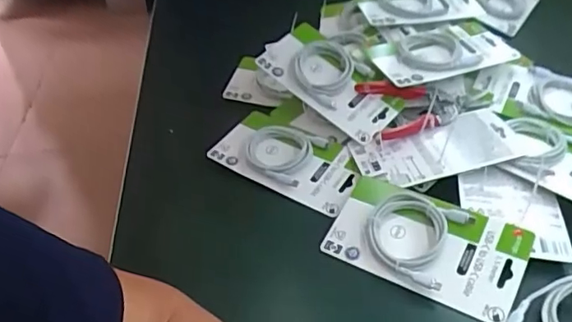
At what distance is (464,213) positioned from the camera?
0.514 meters

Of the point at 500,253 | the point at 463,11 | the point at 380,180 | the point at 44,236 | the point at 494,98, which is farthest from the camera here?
the point at 463,11

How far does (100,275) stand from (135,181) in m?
0.367

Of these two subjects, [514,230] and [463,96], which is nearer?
[514,230]

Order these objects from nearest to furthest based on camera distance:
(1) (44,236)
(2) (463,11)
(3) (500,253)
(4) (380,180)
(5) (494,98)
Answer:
(1) (44,236) < (3) (500,253) < (4) (380,180) < (5) (494,98) < (2) (463,11)

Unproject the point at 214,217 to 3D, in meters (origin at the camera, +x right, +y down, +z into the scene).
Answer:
(-0.090, 0.071, 0.667)

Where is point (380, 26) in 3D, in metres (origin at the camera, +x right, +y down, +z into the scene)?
(0.143, -0.204, 0.806)

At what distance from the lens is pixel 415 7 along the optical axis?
0.784m

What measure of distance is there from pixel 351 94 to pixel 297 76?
7.4cm

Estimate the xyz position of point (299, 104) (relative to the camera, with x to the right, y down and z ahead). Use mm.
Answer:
(17, -71, 674)

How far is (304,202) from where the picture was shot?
0.589 m

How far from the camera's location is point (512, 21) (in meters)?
0.871

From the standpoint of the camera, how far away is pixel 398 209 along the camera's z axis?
536mm

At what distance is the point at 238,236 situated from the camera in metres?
0.652

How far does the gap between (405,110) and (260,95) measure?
0.208 meters

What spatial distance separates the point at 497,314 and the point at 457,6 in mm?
482

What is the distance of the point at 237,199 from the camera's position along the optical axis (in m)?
0.640

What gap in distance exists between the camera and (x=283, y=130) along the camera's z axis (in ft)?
2.156

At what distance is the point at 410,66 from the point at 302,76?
0.444 ft

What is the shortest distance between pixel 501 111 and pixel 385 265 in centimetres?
27.0

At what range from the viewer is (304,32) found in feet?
2.308

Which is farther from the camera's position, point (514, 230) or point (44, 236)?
point (514, 230)
